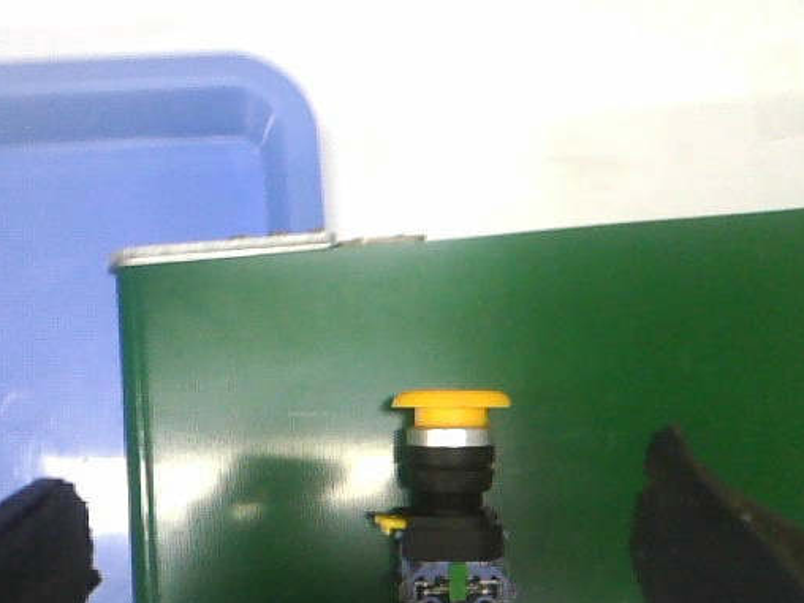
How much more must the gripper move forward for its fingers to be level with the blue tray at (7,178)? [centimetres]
22.7 centimetres more.

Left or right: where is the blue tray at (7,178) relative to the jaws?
Pretty sure it's left.

